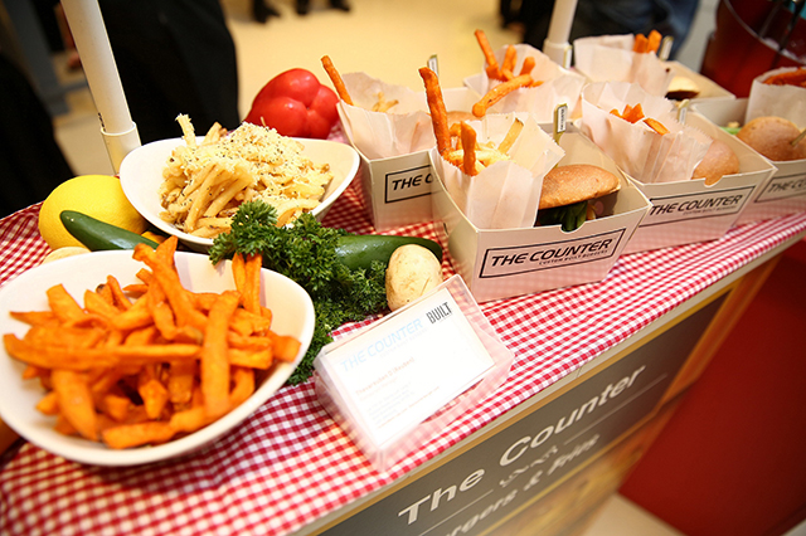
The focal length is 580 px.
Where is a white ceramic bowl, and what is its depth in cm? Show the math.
Location: (158, 155)
Endpoints: (125, 188), (357, 167)
Apparent span = sqrt((357 - 125)**2 + (188 - 167)**2) = 233 px
Real span ~ 20.7 cm
Depth = focal length * real span / apparent span = 580 * 20.7 / 233 = 51.5 cm
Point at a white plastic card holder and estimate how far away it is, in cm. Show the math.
Location: (412, 371)
Endpoints: (334, 419), (488, 321)
Apparent span = sqrt((488 - 334)**2 + (419 - 321)**2) = 183 px
Real span ~ 12.7 cm
Depth = focal length * real span / apparent span = 580 * 12.7 / 183 = 40.3 cm
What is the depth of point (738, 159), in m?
0.590
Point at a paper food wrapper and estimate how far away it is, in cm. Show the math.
Location: (503, 178)
Endpoints: (470, 220), (539, 126)
Apparent span = sqrt((539 - 470)**2 + (220 - 126)**2) = 117 px
Real span ~ 9.4 cm
Depth = focal length * real span / apparent span = 580 * 9.4 / 117 = 46.6 cm
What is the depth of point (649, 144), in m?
0.527
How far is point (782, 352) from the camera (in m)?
0.698
